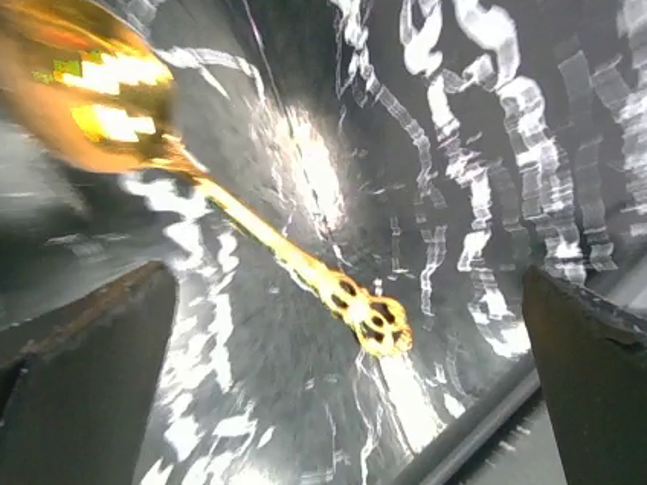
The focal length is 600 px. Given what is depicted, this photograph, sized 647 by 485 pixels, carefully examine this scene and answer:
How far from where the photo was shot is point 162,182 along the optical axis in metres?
0.209

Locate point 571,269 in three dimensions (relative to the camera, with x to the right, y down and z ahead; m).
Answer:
(0.150, 0.016, 0.352)

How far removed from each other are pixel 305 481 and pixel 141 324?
0.166 meters

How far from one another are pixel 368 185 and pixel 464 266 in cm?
7.6

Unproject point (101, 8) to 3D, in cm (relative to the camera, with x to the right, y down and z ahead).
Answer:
(-6.5, -6.8, 17.2)

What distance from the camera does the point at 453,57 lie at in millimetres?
273

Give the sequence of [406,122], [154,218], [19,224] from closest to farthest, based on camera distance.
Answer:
[19,224]
[154,218]
[406,122]

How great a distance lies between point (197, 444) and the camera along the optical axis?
0.766 ft

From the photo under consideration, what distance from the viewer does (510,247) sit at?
31.7 centimetres

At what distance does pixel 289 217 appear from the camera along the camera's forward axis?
0.239 meters

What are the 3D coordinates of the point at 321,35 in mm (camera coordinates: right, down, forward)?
(-1, -83, 233)

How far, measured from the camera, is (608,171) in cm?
35.9

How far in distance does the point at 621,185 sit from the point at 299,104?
24.3 centimetres

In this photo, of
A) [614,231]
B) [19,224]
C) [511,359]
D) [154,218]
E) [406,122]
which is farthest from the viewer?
[614,231]

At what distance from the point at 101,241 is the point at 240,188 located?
0.052m

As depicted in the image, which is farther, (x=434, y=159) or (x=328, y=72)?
(x=434, y=159)

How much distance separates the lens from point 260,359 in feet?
0.796

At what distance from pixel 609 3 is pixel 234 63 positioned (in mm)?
247

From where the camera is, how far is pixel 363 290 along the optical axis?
0.264 meters

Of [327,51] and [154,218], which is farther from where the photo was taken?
[327,51]

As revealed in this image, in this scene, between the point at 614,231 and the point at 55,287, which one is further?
the point at 614,231

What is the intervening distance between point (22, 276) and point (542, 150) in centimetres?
25.8

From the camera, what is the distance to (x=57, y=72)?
16.0 centimetres
